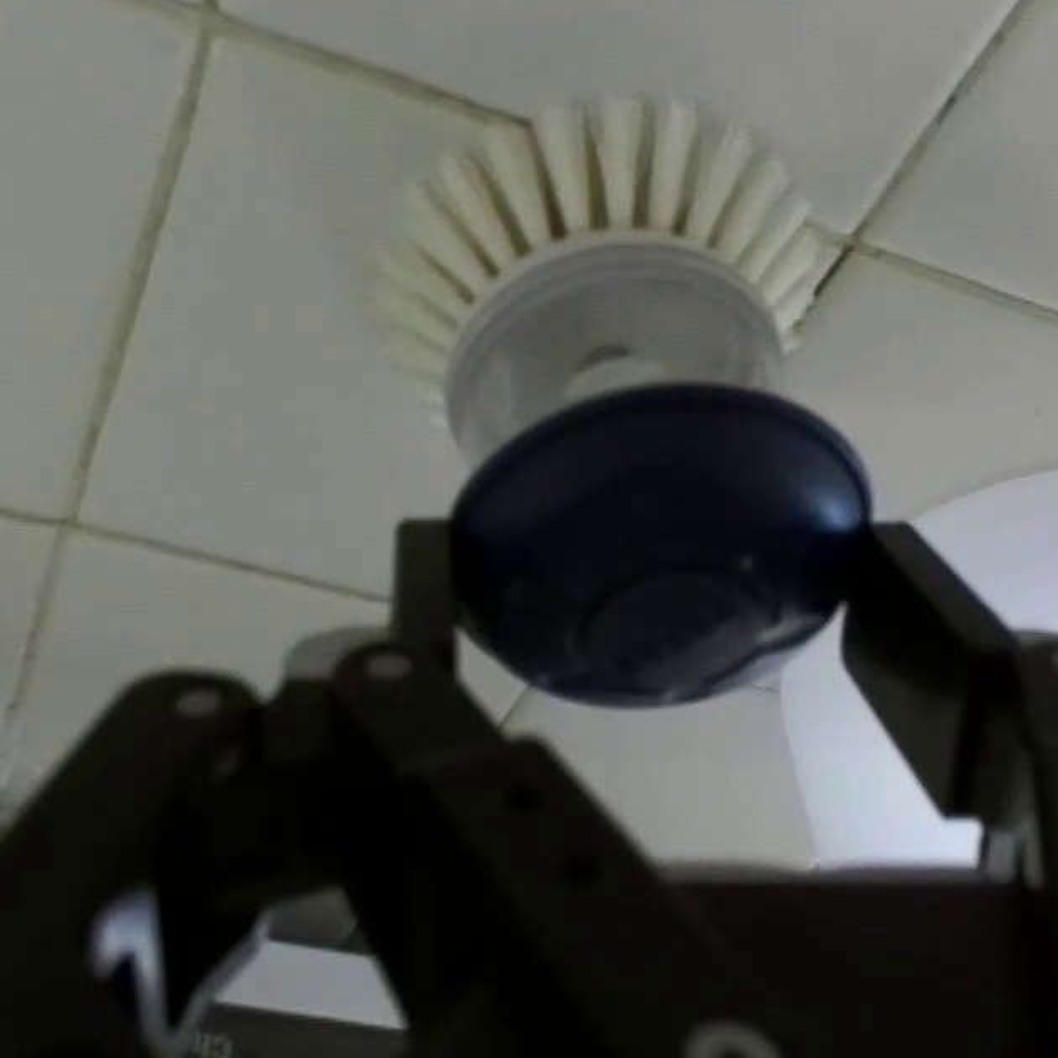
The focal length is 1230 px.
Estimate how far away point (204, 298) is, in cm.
21.2
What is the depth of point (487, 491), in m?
0.156
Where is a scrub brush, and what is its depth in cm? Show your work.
Position in the image: (627, 173)
Opposite edges: (383, 265), (809, 208)
Span in the image = √((809 − 383)² + (265 − 208)²) = 430 px
True span ≈ 7.0 cm
Depth = focal length × true span / span in the image = 1230 × 7.0 / 430 = 20.0 cm
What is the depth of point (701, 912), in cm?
8.7
